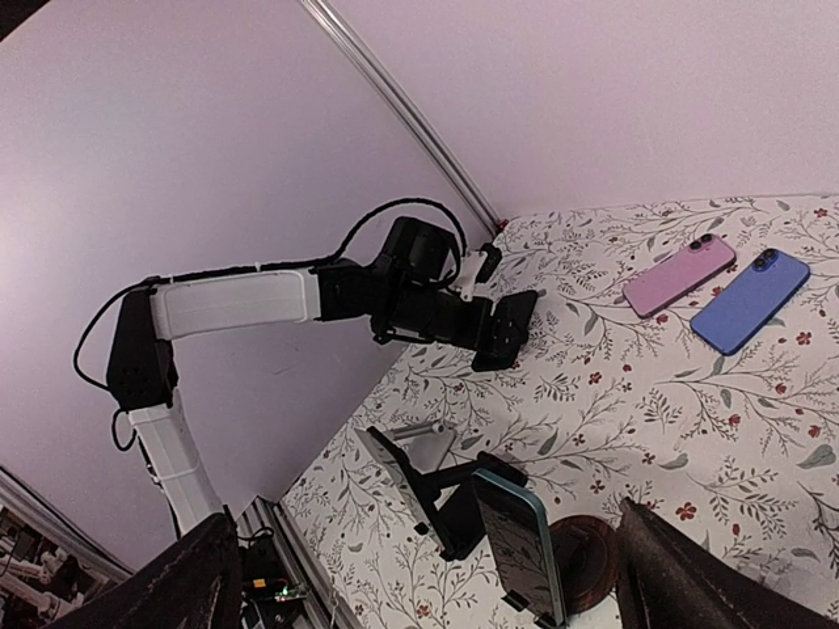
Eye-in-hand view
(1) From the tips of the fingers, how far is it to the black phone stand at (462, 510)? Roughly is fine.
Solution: Roughly 40 centimeters.
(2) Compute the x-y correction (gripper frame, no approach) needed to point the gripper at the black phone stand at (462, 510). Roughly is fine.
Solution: Right 4 centimeters, down 30 centimeters.
